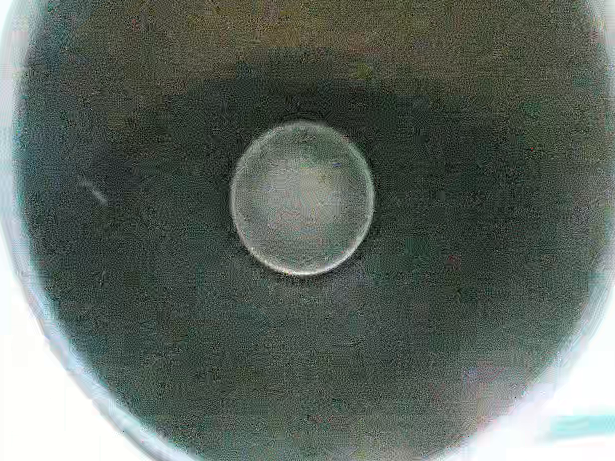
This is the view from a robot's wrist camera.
The image puts the spot at pixel (318, 265) at a depth of 15.5 centimetres.
The estimated distance from the spot at pixel (427, 426) to the spot at pixel (4, 333) is 18.5 centimetres.
Measured from the camera, the farther of the spot at pixel (427, 426) and the spot at pixel (274, 138) is the spot at pixel (274, 138).
How much farther the spot at pixel (4, 333) is than the spot at pixel (580, 202) from the camera: 9.3 centimetres.
Of the two, the spot at pixel (4, 221) and the spot at pixel (325, 154), the farther is the spot at pixel (325, 154).
Taking depth into account, the spot at pixel (580, 202) and the spot at pixel (325, 154) are 10.3 centimetres apart.
